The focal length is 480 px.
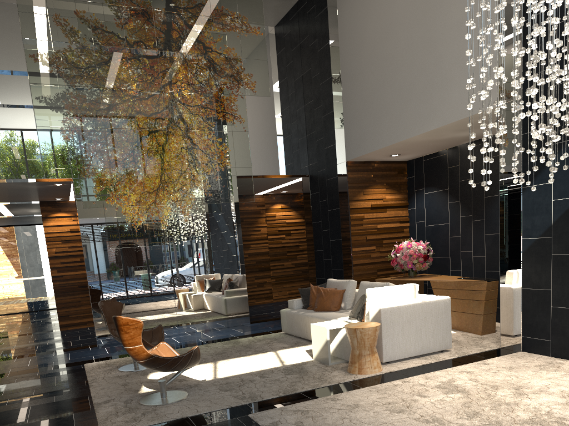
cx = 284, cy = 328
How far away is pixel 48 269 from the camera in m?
15.9

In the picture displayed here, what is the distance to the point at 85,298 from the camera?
10.7 meters

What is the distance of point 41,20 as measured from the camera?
21.5 feet

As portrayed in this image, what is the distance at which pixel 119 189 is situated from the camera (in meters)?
7.21

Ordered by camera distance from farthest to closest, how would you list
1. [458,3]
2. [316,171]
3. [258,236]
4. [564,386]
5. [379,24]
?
[258,236]
[316,171]
[379,24]
[458,3]
[564,386]

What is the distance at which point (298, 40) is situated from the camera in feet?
29.8

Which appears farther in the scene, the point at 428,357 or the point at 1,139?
the point at 1,139

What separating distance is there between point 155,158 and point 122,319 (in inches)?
155

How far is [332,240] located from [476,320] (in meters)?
3.35

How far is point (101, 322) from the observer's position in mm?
8188

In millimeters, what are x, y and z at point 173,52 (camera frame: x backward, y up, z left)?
(-7304, 4198, 1698)

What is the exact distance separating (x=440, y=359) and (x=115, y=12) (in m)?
6.63

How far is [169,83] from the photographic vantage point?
7326 millimetres

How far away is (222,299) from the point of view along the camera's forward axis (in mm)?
9050

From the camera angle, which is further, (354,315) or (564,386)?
(354,315)

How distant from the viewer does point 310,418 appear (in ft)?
13.1

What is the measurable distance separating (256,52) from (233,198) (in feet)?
7.88

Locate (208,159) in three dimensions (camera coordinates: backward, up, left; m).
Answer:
(-7.71, 2.72, 1.23)

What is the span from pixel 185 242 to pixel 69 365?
9.83ft

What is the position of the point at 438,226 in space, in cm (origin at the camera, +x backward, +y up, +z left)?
(-828, 175, -267)

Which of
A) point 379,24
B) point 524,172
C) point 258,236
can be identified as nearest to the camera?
point 524,172

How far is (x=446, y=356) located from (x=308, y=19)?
22.5ft

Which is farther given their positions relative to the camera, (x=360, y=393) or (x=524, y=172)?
(x=524, y=172)
